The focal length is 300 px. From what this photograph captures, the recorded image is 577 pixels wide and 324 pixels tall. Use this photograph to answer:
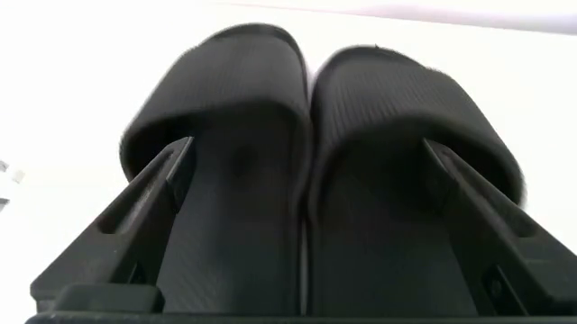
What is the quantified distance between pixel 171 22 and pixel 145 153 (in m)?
0.20

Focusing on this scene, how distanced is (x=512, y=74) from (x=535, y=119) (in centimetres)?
4.7

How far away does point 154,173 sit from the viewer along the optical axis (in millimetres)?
100

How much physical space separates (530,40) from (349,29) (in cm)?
15.5

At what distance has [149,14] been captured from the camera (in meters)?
0.29

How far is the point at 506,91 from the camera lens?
226 millimetres

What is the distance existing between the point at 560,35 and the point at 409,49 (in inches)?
5.06

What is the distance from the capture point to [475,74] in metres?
0.23

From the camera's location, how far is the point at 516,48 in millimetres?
247

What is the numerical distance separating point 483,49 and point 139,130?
27.5cm

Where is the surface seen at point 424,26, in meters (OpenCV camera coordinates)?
(0.125, -0.121, 0.262)

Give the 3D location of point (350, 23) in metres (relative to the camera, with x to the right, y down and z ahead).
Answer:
(0.059, -0.125, 0.267)

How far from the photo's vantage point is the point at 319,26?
0.885ft

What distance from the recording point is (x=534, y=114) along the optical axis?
0.21 m

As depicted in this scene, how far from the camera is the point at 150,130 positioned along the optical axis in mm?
133

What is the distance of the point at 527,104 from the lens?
0.22 meters

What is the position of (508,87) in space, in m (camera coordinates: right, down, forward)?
(0.176, -0.058, 0.229)

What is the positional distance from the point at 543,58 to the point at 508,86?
0.05 m
